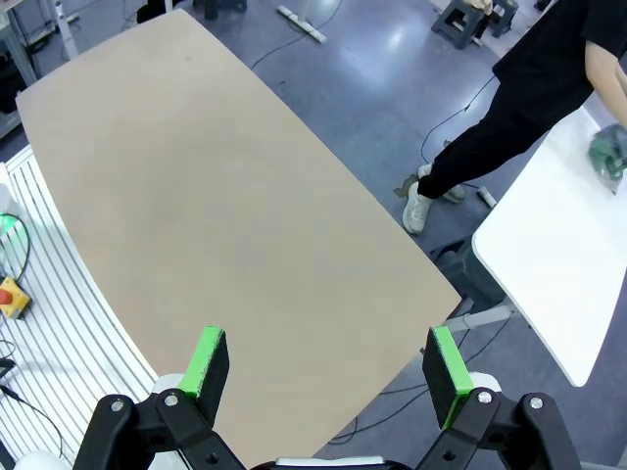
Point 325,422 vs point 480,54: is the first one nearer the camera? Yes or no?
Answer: Yes.
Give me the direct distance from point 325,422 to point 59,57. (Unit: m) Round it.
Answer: Somewhere around 2.7 metres.
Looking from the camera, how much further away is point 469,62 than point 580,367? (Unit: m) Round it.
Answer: Around 1.8 metres deeper.
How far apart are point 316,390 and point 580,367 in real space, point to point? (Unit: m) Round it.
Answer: Around 0.8 metres, point to point.
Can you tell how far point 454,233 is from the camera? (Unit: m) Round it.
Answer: Close to 1.9 metres.
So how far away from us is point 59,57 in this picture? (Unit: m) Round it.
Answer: It's 1.8 metres away.
